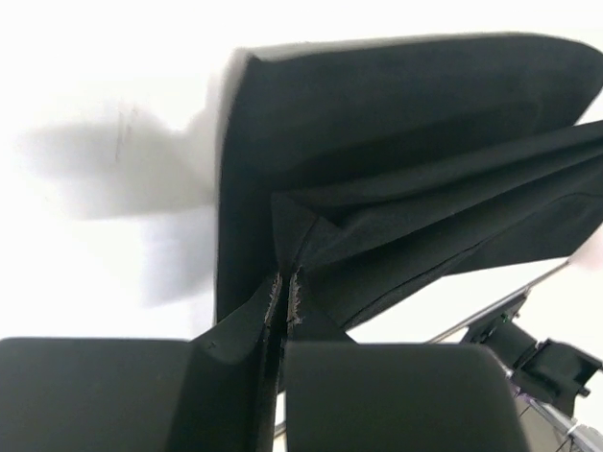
Input: How far does the cloth seen at <399, 141> lie from the point of view of this shot?
Output: 0.196 m from the camera.
Input: Tell me the distance from the viewpoint to point <528, 342>.
Output: It's about 0.548 m away.
Input: Let me know the depth of point <414, 243>.
Output: Its depth is about 0.246 m.
Input: Say how far point <414, 243> is from the cloth seen at <399, 141>.
Output: About 0.078 m apart.
Input: How far from the camera would you say point <86, 117> is?
Output: Estimated at 0.112 m.
Input: Of point <462, 82> and point <465, 178>, is the latter farther from the camera? Reply YES or NO.
Output: YES.
